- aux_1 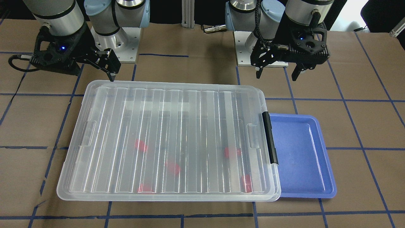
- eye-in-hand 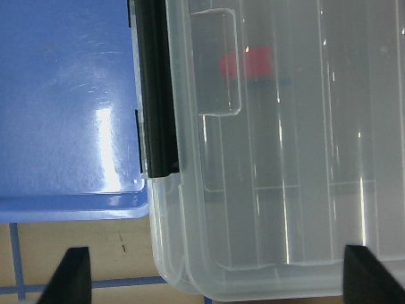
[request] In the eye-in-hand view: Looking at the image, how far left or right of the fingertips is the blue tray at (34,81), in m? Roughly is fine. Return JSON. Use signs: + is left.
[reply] {"left_m": 0.20}
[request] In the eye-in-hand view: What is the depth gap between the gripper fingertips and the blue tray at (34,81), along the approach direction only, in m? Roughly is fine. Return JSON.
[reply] {"answer_m": 0.35}
